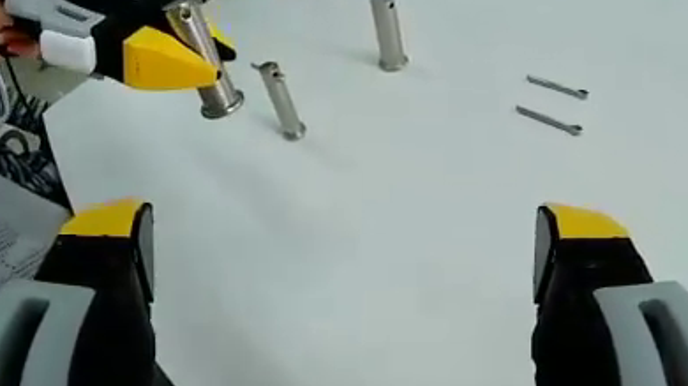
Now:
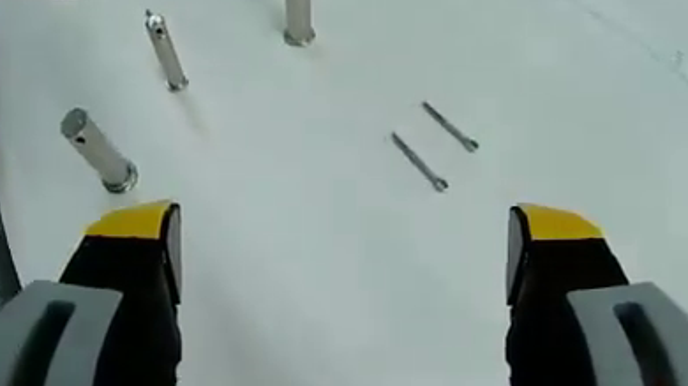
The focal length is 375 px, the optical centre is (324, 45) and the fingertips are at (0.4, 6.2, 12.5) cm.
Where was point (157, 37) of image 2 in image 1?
[273, 83]
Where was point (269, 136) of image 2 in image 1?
[407, 146]
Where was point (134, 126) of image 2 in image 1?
[266, 179]
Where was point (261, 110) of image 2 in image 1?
[390, 127]
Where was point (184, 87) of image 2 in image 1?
[302, 134]
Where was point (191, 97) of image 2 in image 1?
[313, 141]
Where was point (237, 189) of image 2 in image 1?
[398, 198]
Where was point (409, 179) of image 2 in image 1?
[549, 135]
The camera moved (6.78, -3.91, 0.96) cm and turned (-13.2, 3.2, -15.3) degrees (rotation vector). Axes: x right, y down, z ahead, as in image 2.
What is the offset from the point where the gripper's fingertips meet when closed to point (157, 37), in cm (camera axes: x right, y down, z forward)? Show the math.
Same point in image 1: (273, 83)
Lens distortion: too large to triangulate
Depth ≈ 23.5 cm
Right of the camera ≈ -11.2 cm
Down from the camera ≈ -0.5 cm
Offset = (right, down, depth) - fingertips = (-11.2, -0.5, 23.5) - (0.4, 6.2, 12.5) = (-11.6, -6.7, 11.0) cm
Is that point where the fingertips would close? no
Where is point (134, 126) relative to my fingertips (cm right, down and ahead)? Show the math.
Same point in image 1: (266, 179)
Lens distortion: too large to triangulate
Depth ≈ 24.5 cm
Right of the camera ≈ -13.8 cm
Down from the camera ≈ 5.9 cm
Offset = (right, down, depth) - fingertips = (-13.8, 5.9, 24.5) - (0.4, 6.2, 12.5) = (-14.2, -0.3, 12.0) cm
Is that point where the fingertips would close? no
